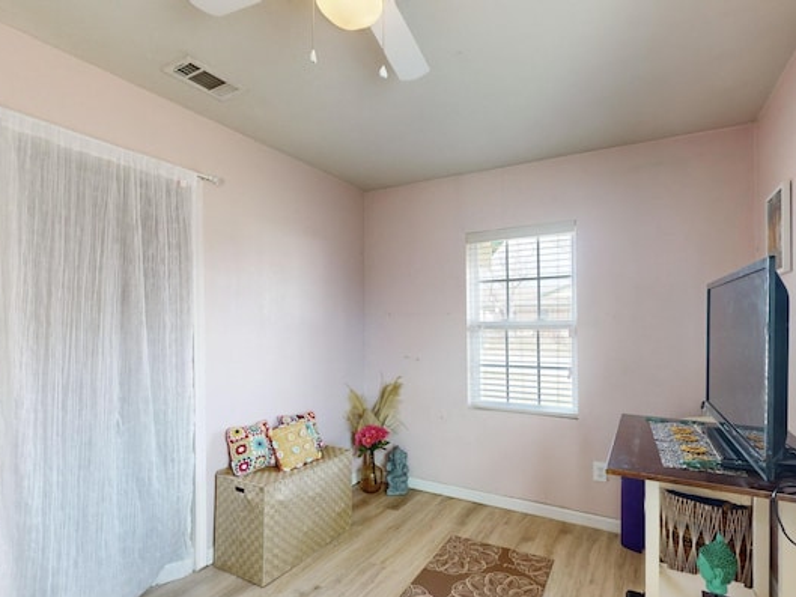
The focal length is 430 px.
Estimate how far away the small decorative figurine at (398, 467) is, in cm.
338.9
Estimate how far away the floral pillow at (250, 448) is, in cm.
251.4
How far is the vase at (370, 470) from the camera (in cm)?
342.0
